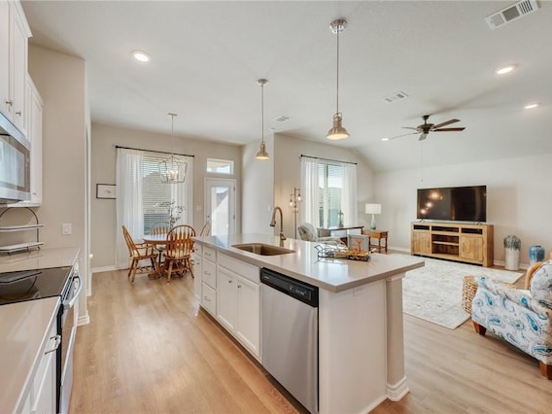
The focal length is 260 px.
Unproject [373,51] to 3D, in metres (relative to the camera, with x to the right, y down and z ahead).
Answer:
(1.00, -1.62, 2.73)

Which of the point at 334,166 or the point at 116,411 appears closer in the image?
the point at 116,411

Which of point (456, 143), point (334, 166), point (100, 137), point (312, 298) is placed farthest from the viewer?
point (334, 166)

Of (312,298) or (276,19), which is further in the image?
(276,19)

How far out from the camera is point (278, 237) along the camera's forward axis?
339 centimetres

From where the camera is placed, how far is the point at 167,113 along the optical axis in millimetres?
4385

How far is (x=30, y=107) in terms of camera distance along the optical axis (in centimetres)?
211

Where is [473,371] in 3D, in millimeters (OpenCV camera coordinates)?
(1594, 1331, 2164)

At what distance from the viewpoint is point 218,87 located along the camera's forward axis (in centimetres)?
349

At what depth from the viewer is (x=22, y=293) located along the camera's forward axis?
4.31ft

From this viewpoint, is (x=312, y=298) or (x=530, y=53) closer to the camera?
(x=312, y=298)

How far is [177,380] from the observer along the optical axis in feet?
6.49

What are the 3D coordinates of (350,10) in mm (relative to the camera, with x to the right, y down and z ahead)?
(606, -1618, 2163)

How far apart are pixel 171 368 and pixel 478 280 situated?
302 cm

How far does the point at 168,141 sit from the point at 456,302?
593 cm

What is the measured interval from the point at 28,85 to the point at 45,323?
2.12 metres

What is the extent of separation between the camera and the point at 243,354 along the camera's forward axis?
2.34 meters

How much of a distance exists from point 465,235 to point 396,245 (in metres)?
2.03

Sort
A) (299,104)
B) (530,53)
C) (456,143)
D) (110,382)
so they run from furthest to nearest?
(456,143) > (299,104) > (530,53) > (110,382)

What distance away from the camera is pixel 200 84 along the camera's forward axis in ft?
11.0

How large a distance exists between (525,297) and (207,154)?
583cm

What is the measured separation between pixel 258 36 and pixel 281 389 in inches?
118

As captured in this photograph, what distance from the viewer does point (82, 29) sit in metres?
2.29
